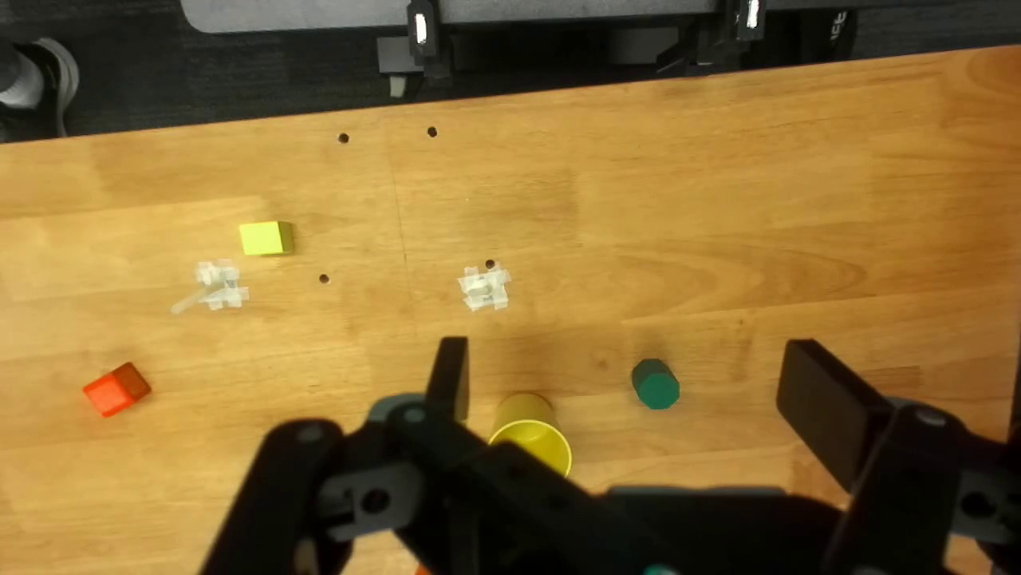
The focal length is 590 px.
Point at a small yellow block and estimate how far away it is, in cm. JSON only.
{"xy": [266, 238], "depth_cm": 52.0}
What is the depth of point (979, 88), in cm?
52.1
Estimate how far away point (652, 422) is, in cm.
60.0
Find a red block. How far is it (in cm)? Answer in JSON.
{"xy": [115, 390], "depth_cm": 55.4}
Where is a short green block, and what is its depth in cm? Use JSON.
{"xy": [656, 389], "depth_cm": 54.9}
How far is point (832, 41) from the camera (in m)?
1.144
